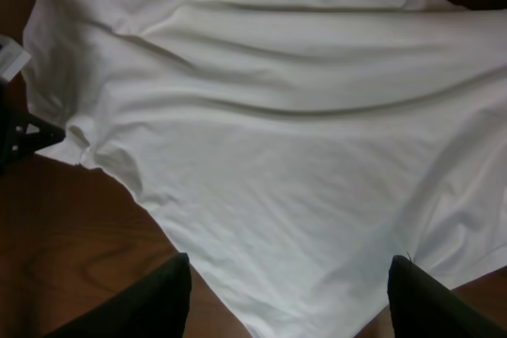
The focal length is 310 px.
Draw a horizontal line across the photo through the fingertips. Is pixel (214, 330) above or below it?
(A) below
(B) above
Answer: (A) below
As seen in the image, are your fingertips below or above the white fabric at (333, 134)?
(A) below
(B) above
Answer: (A) below
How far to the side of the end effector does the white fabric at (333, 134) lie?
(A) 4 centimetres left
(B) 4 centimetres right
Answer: (B) 4 centimetres right
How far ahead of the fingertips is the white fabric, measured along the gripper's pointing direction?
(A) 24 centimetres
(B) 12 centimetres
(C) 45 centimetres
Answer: (A) 24 centimetres
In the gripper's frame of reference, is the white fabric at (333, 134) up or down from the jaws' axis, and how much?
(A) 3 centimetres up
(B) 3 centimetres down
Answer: (B) 3 centimetres down
